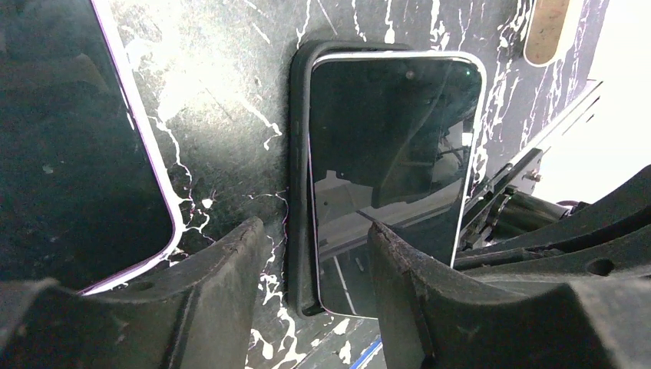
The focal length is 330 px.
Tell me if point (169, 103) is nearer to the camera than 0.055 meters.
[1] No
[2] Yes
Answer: [1]
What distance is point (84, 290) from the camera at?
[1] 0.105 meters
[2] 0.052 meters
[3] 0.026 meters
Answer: [1]
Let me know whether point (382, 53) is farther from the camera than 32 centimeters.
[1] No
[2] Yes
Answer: [1]
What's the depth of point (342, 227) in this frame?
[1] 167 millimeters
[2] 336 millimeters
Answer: [1]
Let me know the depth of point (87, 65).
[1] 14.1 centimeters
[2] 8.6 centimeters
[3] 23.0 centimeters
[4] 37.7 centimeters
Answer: [2]
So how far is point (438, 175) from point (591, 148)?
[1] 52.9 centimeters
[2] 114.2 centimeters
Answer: [1]
